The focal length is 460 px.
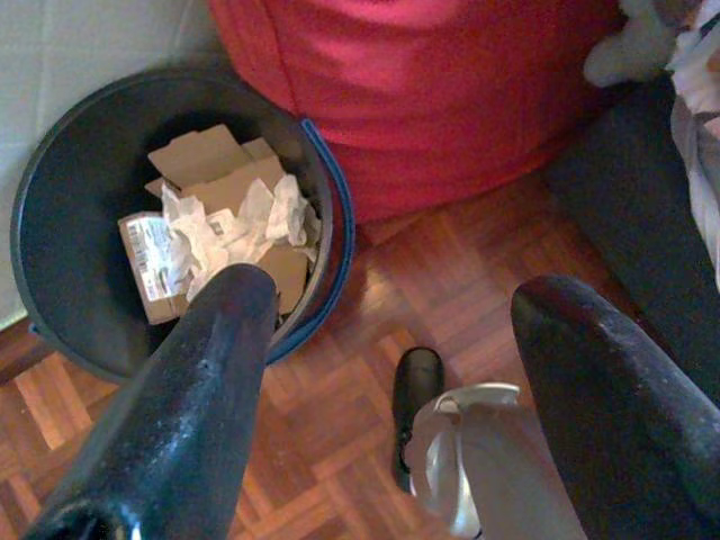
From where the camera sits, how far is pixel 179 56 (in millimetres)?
429

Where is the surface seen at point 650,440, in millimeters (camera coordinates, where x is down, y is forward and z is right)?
(23, 60, 39)

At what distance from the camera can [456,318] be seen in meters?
0.655

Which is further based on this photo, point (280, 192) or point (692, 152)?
point (280, 192)

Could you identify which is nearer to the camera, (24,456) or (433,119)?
(433,119)

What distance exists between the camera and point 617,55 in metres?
0.410

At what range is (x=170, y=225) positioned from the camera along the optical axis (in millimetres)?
541

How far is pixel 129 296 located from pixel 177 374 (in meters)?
0.510

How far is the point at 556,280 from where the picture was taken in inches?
3.73

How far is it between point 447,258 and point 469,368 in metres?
0.162

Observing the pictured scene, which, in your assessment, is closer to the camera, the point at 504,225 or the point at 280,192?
the point at 280,192

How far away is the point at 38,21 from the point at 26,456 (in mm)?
623

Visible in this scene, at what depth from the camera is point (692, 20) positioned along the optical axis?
298 millimetres

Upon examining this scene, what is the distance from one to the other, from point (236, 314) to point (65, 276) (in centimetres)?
44.7

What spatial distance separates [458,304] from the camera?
2.154 ft

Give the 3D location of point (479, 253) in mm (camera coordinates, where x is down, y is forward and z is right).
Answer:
(-26, 664, 179)

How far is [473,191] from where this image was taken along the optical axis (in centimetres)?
60.5
